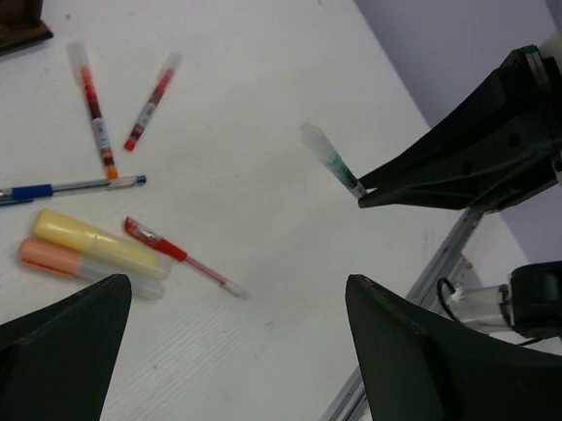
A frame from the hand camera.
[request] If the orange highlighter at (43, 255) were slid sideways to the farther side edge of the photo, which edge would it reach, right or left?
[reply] right
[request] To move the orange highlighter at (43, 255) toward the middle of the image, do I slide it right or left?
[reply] right
